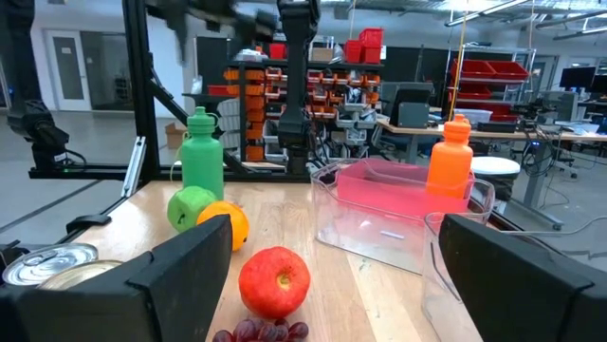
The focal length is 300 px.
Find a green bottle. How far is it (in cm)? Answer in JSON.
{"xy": [201, 147], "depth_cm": 50.3}
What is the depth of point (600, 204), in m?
3.284
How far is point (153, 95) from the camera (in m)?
0.697
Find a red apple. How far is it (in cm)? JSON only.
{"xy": [275, 274], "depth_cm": 30.4}
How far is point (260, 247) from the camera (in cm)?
47.2
